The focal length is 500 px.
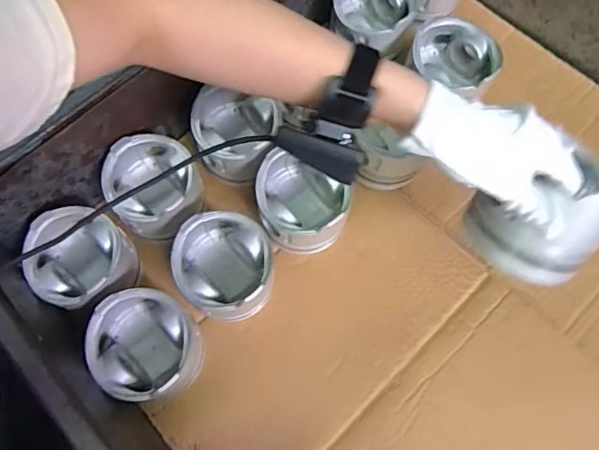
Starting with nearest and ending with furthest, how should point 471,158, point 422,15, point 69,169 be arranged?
point 471,158
point 69,169
point 422,15

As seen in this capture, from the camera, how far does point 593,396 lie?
55.8 cm

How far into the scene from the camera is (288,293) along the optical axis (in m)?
0.588

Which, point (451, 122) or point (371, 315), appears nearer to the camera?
point (451, 122)

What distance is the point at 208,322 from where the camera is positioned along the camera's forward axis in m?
0.580

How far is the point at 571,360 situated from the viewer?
1.848 ft

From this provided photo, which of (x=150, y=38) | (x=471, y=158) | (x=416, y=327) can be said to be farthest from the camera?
(x=416, y=327)

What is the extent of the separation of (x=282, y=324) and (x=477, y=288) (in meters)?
0.222

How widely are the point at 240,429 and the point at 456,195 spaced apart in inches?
14.20

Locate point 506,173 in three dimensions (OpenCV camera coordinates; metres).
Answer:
(0.148, -0.037, 0.375)

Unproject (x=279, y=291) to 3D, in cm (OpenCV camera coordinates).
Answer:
(-2.4, 7.7, 58.8)

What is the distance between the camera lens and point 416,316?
0.580 meters

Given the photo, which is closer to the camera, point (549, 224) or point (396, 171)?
point (549, 224)

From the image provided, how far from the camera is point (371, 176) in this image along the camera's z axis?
59.9 cm

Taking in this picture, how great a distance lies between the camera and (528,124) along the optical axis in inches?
14.44

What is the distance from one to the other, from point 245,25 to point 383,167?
0.961ft

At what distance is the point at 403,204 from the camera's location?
626 millimetres

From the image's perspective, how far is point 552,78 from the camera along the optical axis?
70.4cm

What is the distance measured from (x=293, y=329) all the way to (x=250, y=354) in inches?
2.17

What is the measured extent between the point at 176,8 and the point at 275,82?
0.085 m

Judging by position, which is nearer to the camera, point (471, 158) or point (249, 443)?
point (471, 158)

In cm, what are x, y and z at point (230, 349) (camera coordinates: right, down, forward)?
(-7.9, 14.0, 57.2)

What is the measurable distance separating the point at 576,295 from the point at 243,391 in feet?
1.246
